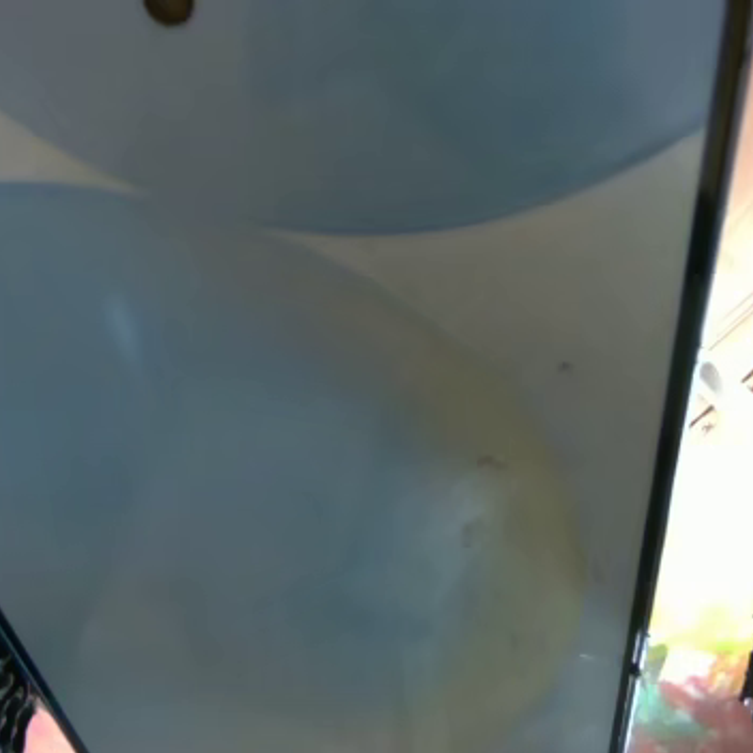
Query: What is the two-direction offset between the gripper axis and the phone seen at <242, 264>?
Result: Left: 0.4 in and up: 2.2 in
